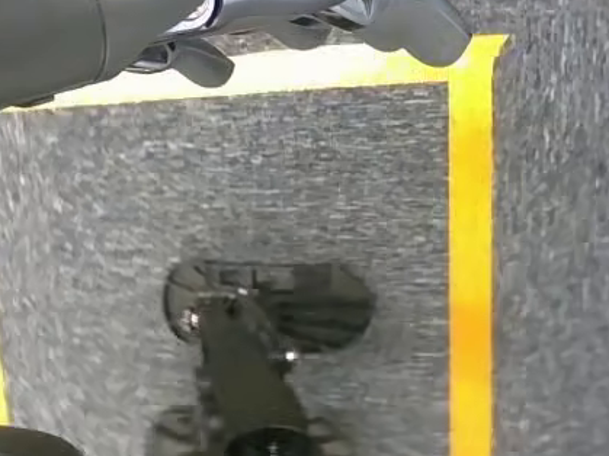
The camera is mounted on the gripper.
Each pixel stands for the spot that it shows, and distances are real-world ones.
The point at (38,366) lies at a distance from the point at (192,173) of about 25.6 cm.
The distance from the point at (35,237) to the point at (279,131) is 25.8 cm.
Along the camera's viewing axis, the point at (279,131) is 52.2 cm out.
The camera is separated from the point at (38,366) by 61.9 cm.
The range from the camera to the point at (249,80) is 51.7 cm.
In camera coordinates, the point at (192,173) has a depth of 54.5 cm.
The point at (249,80) lies at a distance from the point at (433,376) of about 29.6 cm.
The picture puts the point at (433,376) at a depth of 54.0 cm.
